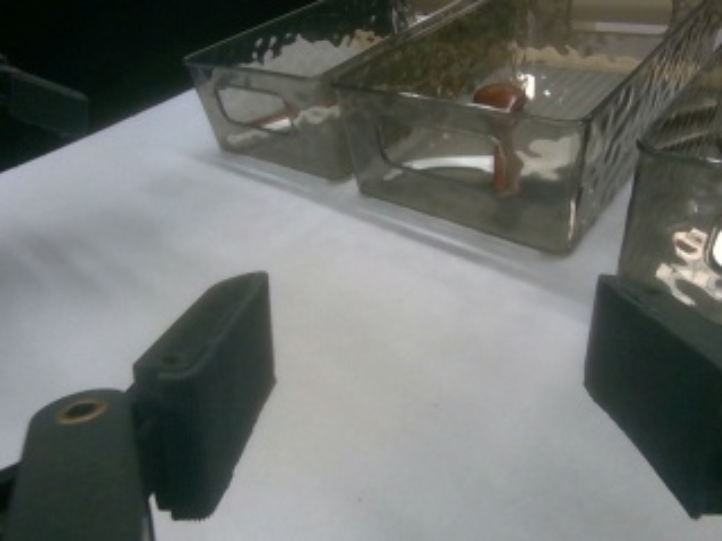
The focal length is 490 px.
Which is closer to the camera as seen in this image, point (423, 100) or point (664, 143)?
point (664, 143)

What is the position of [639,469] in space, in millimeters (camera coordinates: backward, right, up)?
(-166, 98, -70)

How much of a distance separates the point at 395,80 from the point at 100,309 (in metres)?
0.240

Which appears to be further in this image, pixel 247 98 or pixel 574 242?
pixel 247 98

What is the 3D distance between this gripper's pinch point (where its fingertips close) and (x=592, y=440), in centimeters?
11.2

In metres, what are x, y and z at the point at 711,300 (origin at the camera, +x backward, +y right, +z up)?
(-0.193, 0.144, -0.013)

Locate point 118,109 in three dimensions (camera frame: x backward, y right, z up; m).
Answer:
(-0.647, -0.313, 0.209)

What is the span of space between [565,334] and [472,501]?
0.087 m

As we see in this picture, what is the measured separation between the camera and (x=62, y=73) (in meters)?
0.605

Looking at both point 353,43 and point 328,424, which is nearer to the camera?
point 328,424

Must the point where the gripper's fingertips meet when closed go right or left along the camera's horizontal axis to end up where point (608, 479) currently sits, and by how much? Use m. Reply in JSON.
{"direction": "right", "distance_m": 0.072}

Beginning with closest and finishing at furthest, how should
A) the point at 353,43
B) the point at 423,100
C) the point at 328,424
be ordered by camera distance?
1. the point at 328,424
2. the point at 423,100
3. the point at 353,43

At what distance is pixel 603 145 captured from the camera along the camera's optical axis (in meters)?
0.229

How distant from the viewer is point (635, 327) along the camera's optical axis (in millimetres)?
81

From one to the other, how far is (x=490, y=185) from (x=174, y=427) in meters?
0.218

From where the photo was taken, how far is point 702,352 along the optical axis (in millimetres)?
67

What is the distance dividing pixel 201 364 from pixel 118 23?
70.3 centimetres

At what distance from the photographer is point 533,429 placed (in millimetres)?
185

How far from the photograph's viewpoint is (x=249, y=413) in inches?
3.29

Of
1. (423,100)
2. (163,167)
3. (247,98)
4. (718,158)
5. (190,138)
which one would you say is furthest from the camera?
(190,138)

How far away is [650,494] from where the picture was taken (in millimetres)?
159

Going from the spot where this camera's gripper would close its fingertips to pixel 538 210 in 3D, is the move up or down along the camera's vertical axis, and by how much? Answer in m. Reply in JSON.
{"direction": "up", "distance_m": 0.037}

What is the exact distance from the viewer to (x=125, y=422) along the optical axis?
6.2 centimetres

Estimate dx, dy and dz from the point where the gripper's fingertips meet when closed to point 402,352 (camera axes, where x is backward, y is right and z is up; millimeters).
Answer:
(-114, 5, -31)

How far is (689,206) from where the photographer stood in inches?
7.02

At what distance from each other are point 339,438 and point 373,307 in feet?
0.241

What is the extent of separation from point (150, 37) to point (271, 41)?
0.297 metres
